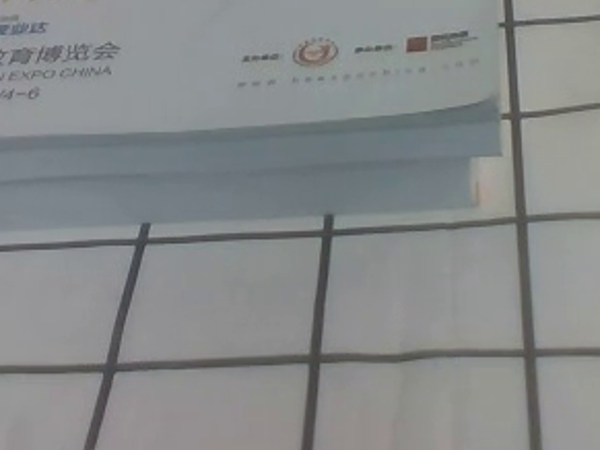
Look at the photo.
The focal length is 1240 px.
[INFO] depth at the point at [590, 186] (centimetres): 33.7
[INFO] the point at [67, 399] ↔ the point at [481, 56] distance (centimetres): 14.2
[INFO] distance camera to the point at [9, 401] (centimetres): 33.2
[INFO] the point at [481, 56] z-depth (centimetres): 33.4
